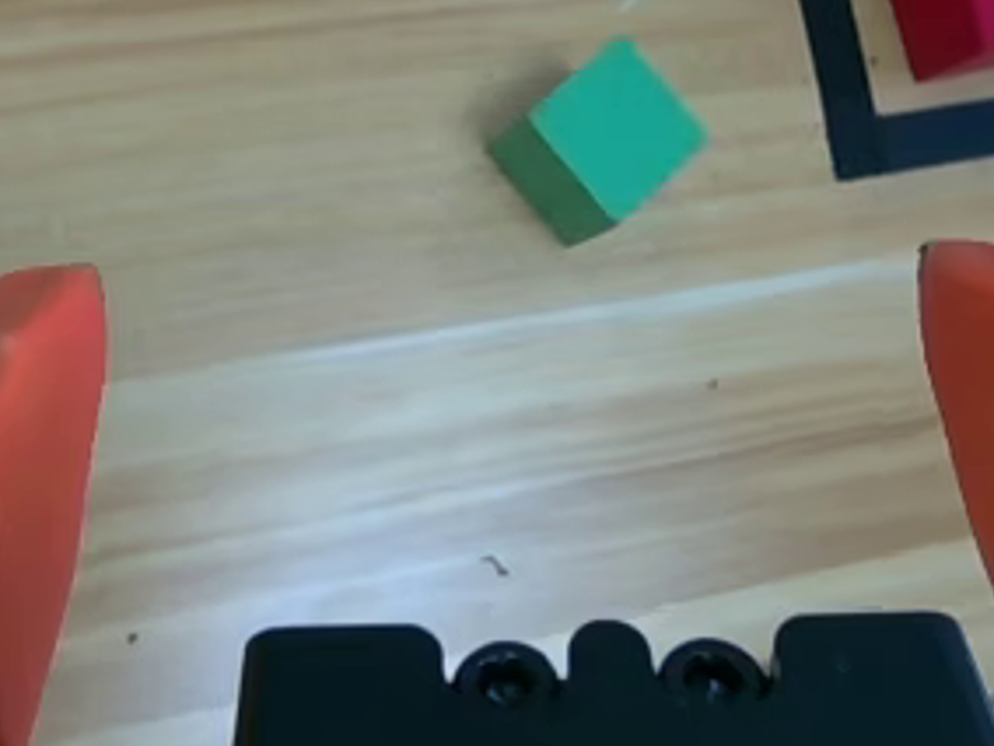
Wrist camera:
<question>gripper aperture needed for the green cube near column 610, row 131?
Options: 3.4 cm | 5.2 cm</question>
<answer>5.2 cm</answer>
<question>What's the distance to the green cube near column 610, row 131 from the camera position?
Options: 38.7 cm | 80.7 cm | 18.6 cm</question>
<answer>38.7 cm</answer>
